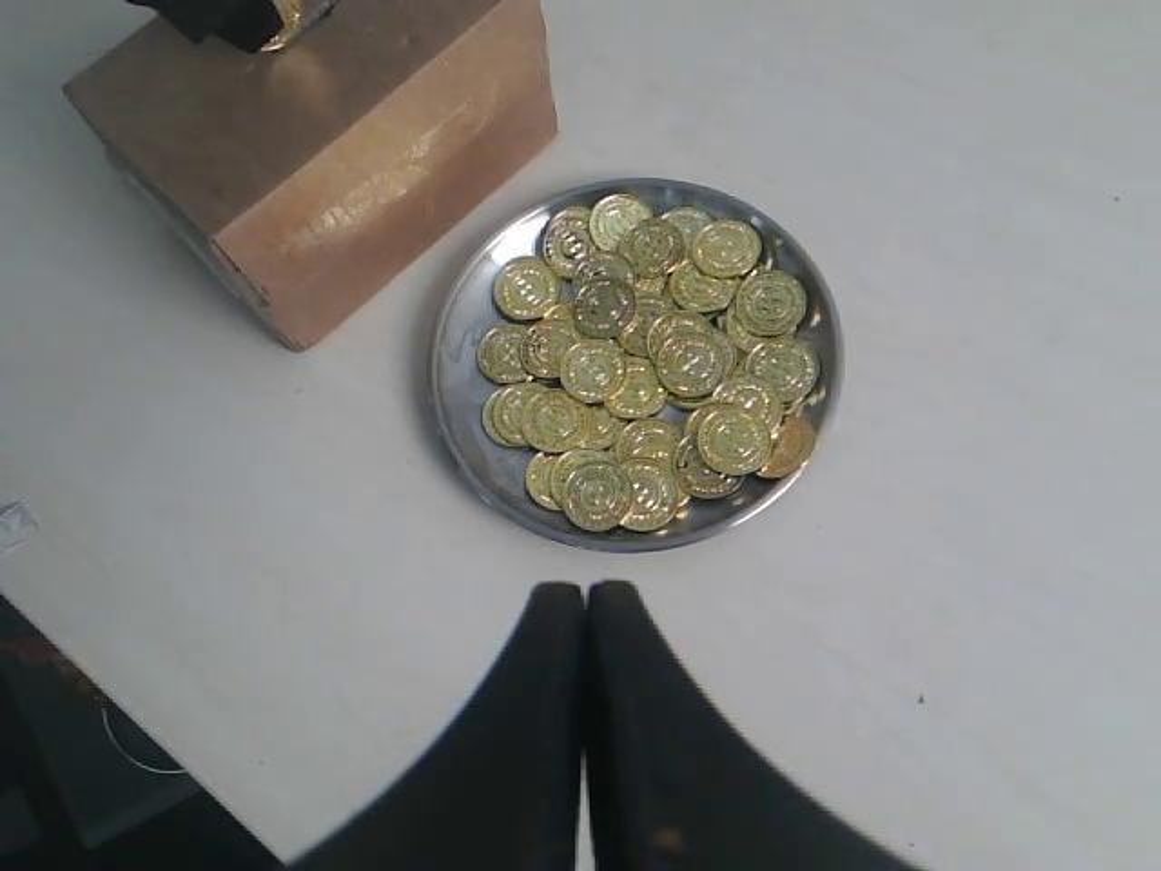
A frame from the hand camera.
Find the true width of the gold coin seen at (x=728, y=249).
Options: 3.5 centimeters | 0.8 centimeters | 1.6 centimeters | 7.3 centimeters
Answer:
3.5 centimeters
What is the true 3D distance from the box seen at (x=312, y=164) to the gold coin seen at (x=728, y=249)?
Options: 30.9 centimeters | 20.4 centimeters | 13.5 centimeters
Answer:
20.4 centimeters
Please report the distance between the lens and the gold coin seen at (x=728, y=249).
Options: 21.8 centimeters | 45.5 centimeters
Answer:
45.5 centimeters
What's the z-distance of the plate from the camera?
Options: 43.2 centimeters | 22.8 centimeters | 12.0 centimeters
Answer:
43.2 centimeters
